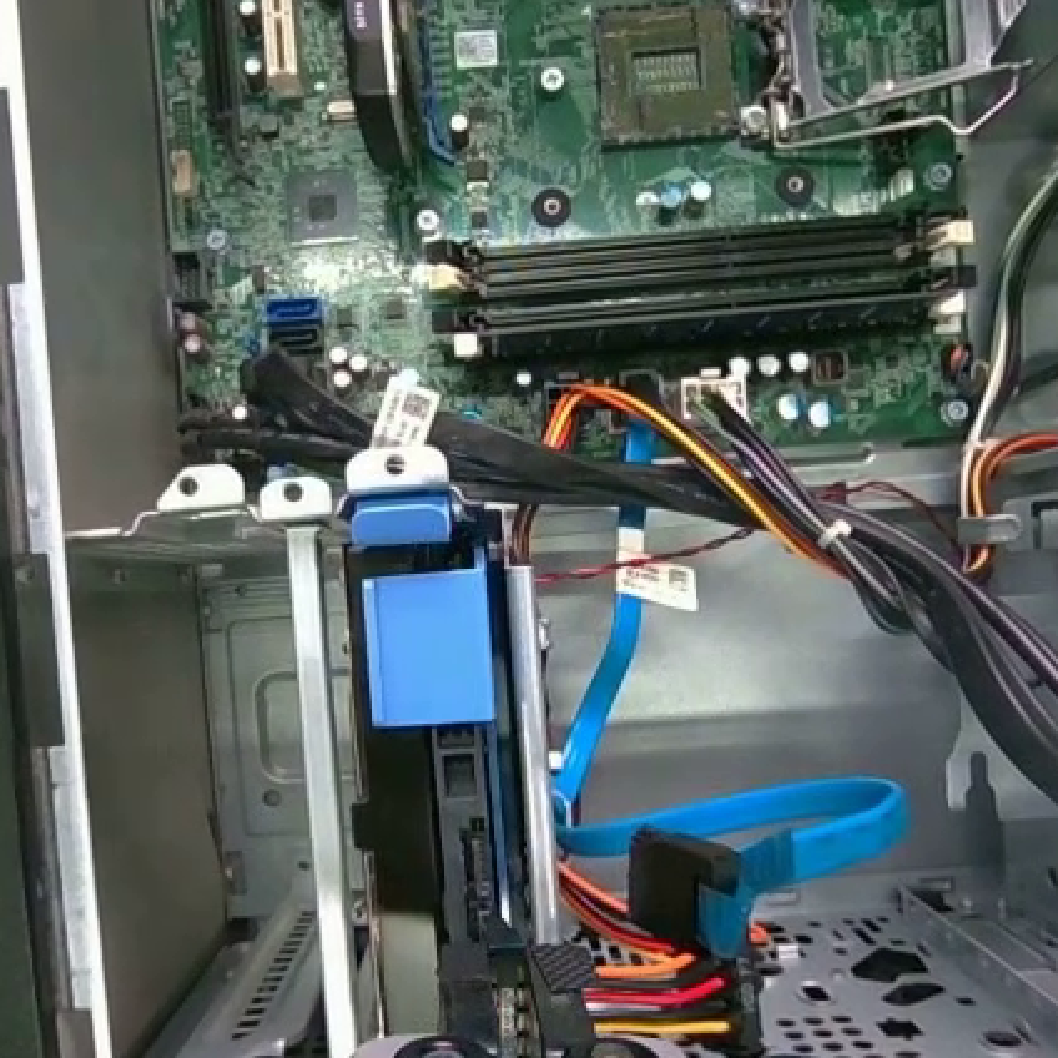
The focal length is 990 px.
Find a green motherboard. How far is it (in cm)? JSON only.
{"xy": [582, 123], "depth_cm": 30.5}
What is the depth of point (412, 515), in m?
0.166
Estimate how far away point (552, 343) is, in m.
0.295
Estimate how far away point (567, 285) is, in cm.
29.8
